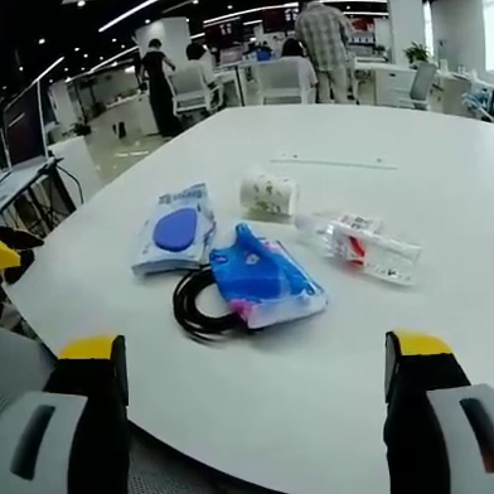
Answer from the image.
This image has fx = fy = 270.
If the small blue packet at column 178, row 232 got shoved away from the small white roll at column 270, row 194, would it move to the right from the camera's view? no
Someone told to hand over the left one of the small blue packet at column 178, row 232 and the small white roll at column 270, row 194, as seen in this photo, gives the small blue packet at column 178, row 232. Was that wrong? no
